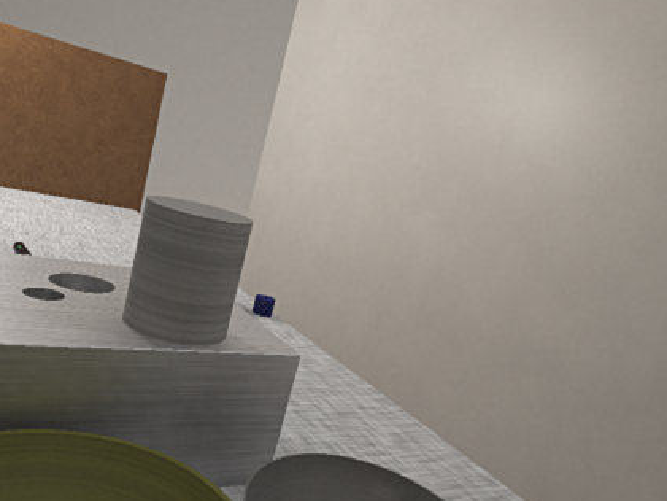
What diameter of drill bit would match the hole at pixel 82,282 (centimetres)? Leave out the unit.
3.7
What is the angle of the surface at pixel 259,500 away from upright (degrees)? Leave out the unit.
26
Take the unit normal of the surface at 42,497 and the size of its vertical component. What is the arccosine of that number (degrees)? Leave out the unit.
50
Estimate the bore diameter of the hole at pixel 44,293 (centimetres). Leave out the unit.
2.1
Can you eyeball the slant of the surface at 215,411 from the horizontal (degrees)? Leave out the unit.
90
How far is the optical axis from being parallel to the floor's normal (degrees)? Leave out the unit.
82
